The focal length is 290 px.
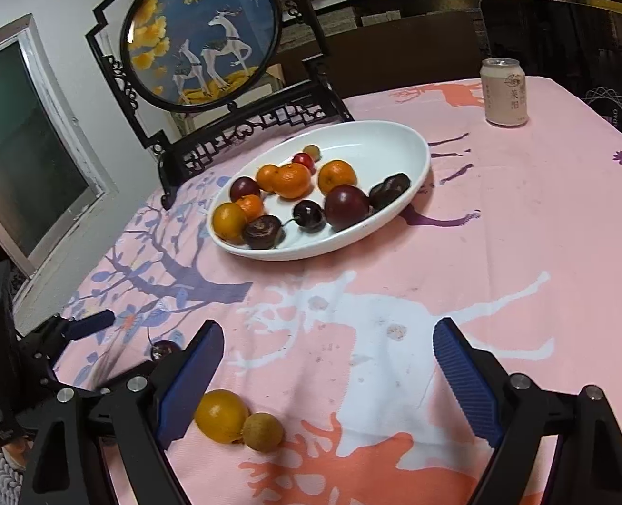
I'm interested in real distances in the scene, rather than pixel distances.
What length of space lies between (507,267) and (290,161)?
1.042ft

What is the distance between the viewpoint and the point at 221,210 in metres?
0.283

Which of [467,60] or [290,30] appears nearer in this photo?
[467,60]

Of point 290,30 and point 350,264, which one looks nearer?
point 350,264

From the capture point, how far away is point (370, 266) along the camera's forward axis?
23.0 centimetres

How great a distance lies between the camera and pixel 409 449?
125 mm

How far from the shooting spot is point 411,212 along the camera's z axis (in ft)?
0.845

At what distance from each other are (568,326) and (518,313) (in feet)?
0.122

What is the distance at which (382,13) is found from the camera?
0.846 metres

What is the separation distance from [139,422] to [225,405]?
0.112 metres

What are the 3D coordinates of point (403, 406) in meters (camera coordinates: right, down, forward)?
(0.051, 0.088, 0.144)

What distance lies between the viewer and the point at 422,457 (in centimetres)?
11.8

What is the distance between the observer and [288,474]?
13.7cm

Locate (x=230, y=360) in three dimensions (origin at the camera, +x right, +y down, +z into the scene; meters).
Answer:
(-0.064, 0.085, 0.214)

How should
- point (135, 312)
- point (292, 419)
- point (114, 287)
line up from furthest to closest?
1. point (114, 287)
2. point (135, 312)
3. point (292, 419)

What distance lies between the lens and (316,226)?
0.914 ft
